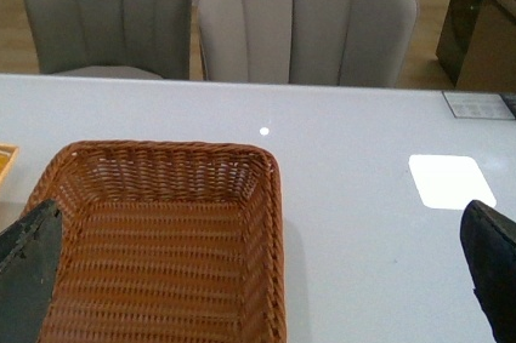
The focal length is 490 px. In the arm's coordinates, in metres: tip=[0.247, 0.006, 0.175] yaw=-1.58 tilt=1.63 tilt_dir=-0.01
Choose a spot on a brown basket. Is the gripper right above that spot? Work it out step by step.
Brown basket: pixel (168, 299)
Spot straight below the gripper: below the image
Offset right in the image ≈ -0.065 m
Offset up in the image ≈ 0.239 m
Image right, in the arm's axes = (cos(yaw), sin(yaw)) = (cos(-1.58), sin(-1.58)) = (-0.009, -1.000)
Image up, in the arm's axes = (-sin(yaw), cos(yaw)) = (1.000, -0.009)
Move = offset right × image right + offset up × image up = -0.065 × (-0.009, -1.000) + 0.239 × (1.000, -0.009) = (0.240, 0.063) m
Goal = tip + move = (0.247, 0.006) + (0.240, 0.063) = (0.487, 0.069) m
Distance to move = √(0.240² + 0.063²) = 0.248 m
Lined up (within 0.02 m)? 0.248 ≥ 0.02, so no
